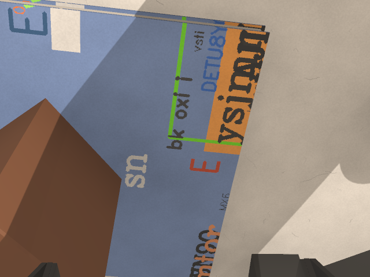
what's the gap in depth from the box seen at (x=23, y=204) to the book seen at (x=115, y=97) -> 4.9 centimetres
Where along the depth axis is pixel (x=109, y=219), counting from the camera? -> 18.3 centimetres
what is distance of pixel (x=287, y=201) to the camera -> 23.9 centimetres
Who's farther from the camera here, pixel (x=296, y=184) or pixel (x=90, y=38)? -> pixel (x=296, y=184)
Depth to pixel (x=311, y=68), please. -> 19.5 centimetres
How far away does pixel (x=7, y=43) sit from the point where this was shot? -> 17.4 centimetres
